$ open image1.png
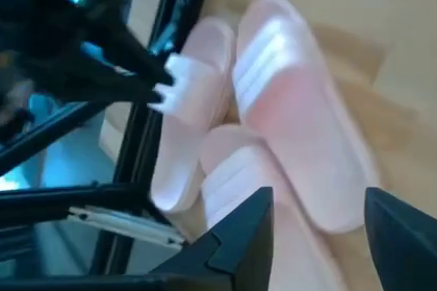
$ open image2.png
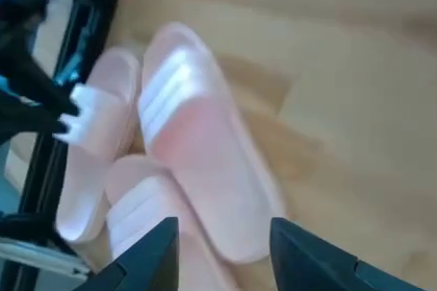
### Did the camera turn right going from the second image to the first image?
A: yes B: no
B: no

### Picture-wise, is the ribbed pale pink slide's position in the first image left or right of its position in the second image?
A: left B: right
B: right

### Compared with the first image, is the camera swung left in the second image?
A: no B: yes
A: no

